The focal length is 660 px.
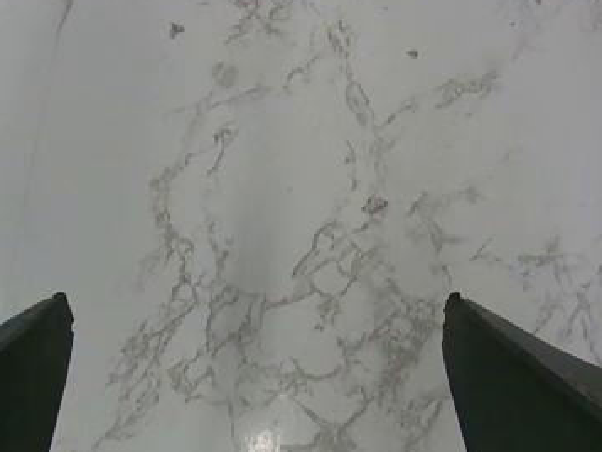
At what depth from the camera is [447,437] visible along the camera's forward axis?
0.307 m

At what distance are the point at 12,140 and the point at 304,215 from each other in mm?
138

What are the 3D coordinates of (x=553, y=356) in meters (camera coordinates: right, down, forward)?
(0.041, 0.021, 0.109)

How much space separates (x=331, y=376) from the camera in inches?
11.87

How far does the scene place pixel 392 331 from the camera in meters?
0.310

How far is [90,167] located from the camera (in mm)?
296

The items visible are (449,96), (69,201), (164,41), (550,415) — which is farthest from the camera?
(449,96)

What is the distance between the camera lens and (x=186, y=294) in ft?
0.967

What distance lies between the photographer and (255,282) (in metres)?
0.302

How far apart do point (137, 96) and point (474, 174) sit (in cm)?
16.8

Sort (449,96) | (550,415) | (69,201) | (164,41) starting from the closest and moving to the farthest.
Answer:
(550,415), (69,201), (164,41), (449,96)

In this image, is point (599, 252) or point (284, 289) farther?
point (599, 252)

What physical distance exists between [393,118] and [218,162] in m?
0.090

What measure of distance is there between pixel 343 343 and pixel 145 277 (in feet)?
0.311

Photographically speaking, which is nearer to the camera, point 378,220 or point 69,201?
point 69,201

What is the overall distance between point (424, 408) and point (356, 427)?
3.3 centimetres

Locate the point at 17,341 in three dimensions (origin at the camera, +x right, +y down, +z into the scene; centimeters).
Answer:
(-5.1, 2.1, 11.5)

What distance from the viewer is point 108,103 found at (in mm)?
302

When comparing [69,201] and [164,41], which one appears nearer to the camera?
[69,201]

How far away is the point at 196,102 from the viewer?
1.018 ft

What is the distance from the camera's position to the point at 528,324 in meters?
0.324

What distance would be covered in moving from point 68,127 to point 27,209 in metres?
0.042

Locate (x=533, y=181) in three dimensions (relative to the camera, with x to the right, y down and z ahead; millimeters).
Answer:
(116, -22, 337)
